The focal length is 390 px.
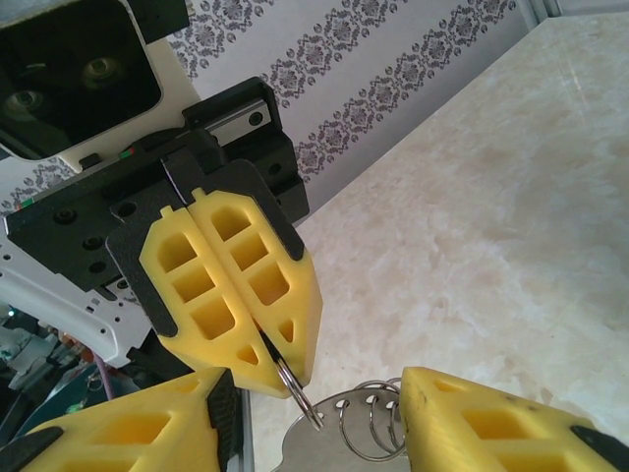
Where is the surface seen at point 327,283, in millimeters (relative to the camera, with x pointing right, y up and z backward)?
(18, -61, -546)

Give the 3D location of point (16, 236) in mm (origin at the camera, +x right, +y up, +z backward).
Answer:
(-92, 1, -118)

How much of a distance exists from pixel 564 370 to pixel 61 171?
2.230 ft

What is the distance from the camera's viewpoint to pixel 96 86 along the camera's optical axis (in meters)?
0.10

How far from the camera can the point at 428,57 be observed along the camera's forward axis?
69.2cm

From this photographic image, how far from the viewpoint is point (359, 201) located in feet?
2.12

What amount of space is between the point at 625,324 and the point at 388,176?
0.41 m

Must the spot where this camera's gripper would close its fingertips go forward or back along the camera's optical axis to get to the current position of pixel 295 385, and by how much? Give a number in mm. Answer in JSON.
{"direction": "forward", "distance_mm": 17}

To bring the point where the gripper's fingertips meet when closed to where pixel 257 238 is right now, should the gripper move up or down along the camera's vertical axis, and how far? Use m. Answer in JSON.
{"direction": "up", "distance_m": 0.036}

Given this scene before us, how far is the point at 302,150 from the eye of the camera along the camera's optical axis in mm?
720

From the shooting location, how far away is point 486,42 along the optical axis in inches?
27.52

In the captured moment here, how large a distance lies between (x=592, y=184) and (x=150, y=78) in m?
0.41

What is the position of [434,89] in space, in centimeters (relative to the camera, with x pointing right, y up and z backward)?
(22.5, 28.1, -71.9)

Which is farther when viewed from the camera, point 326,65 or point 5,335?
point 5,335

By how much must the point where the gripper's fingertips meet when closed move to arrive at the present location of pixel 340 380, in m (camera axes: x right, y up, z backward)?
(0.027, -0.115, -0.320)

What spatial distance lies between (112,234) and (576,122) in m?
0.51

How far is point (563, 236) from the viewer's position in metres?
0.36

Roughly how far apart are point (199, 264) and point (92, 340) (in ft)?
1.24

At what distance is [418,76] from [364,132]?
13.8 cm

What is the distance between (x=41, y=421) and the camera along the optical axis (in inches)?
29.59

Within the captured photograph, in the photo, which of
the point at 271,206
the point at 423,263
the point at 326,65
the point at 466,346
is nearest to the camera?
the point at 271,206

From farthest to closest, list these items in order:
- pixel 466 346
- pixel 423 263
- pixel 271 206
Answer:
pixel 423 263
pixel 466 346
pixel 271 206

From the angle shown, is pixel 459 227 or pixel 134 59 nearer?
pixel 134 59

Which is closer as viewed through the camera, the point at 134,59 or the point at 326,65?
the point at 134,59

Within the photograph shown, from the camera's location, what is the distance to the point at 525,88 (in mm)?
554

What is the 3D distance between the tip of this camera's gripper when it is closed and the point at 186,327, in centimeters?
4.3

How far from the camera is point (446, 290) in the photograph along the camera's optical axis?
40.3 cm
